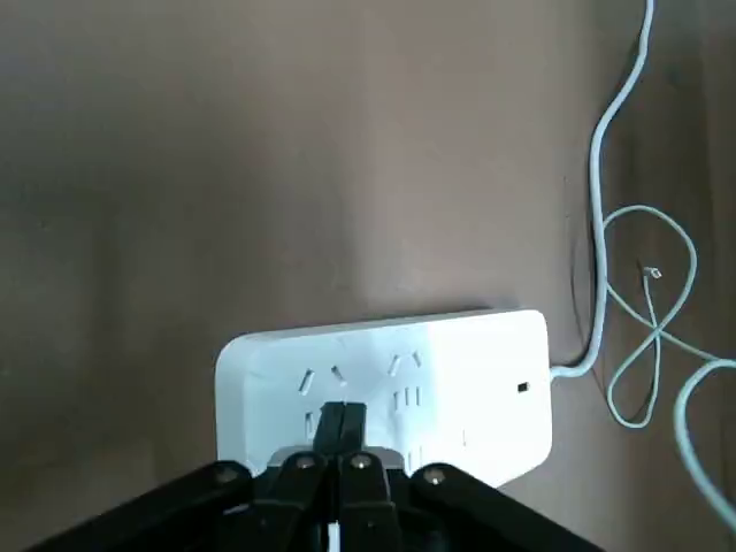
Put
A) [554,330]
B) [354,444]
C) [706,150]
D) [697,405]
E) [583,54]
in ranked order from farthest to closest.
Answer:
[706,150]
[697,405]
[583,54]
[554,330]
[354,444]

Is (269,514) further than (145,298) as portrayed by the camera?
No

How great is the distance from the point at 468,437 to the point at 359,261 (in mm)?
95

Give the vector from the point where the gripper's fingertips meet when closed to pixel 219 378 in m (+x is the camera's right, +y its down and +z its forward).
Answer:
(-0.045, -0.017, 0.001)

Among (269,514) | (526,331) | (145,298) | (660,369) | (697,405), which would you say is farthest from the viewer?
(697,405)

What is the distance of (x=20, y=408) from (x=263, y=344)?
0.070m

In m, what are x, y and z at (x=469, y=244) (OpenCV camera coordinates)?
(0.058, -0.022, 0.259)

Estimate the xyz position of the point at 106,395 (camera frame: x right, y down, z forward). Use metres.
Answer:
(-0.083, 0.036, 0.140)

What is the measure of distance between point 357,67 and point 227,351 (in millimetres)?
145

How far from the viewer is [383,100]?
222 millimetres

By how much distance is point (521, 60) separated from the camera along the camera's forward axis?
1.007ft

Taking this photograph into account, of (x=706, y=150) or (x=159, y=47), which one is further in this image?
(x=706, y=150)

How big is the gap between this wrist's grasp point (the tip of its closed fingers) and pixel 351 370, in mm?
20

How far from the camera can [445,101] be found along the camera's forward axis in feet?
0.828

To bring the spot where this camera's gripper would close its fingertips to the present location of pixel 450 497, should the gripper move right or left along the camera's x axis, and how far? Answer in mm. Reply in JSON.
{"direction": "right", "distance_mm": 25}

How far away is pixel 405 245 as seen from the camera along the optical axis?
226mm

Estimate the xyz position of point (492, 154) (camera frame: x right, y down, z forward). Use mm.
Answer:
(77, -80, 279)

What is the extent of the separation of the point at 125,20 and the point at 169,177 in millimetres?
53

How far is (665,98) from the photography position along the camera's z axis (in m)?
0.493

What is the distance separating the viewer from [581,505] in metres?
0.327

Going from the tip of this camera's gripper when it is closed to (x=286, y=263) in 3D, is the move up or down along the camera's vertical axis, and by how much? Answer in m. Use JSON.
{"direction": "up", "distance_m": 0.058}

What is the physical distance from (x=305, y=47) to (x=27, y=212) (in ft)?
0.418

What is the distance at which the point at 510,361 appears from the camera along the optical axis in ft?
0.747

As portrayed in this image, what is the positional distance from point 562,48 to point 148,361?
1.204 ft

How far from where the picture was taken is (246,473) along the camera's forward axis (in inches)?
4.25

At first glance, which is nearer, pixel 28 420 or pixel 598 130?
pixel 28 420

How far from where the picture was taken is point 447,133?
0.827 feet
